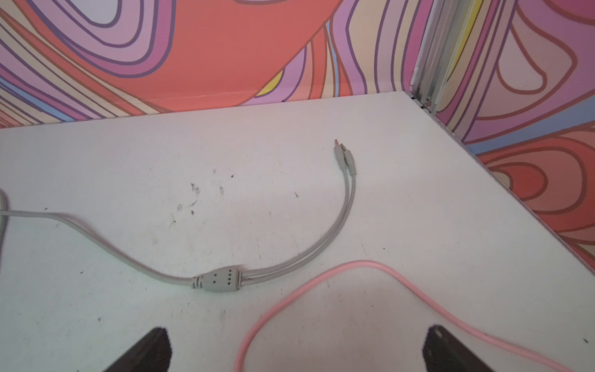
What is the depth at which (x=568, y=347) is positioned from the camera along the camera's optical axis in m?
0.165

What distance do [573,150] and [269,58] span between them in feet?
1.191

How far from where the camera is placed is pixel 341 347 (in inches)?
6.47

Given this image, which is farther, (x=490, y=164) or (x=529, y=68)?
(x=490, y=164)

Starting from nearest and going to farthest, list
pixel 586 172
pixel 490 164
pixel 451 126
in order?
pixel 586 172 < pixel 490 164 < pixel 451 126

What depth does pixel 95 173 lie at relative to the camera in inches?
11.08

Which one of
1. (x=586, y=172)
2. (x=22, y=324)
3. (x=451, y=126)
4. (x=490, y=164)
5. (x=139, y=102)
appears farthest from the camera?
(x=451, y=126)

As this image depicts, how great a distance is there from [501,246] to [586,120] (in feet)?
0.477

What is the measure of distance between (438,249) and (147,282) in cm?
22.6

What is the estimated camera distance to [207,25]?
35.1 cm

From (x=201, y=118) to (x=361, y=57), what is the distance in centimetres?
25.3

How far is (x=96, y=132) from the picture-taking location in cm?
33.6

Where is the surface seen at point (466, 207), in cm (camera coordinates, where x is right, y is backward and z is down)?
(15.6, -24.5, 1.9)

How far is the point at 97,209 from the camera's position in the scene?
0.247 m

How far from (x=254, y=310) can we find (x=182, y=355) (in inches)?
1.92

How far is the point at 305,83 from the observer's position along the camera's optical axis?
0.419 m

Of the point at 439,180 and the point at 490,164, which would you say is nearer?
the point at 439,180

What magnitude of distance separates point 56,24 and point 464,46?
0.531 m

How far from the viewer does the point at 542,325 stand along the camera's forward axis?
174 millimetres

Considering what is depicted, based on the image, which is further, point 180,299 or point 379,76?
point 379,76

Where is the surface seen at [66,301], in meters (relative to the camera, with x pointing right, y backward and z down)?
(-0.162, -0.185, 0.076)

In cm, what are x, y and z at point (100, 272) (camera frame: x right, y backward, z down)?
(-15.0, -20.2, 6.2)

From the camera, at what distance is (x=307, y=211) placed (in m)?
0.243
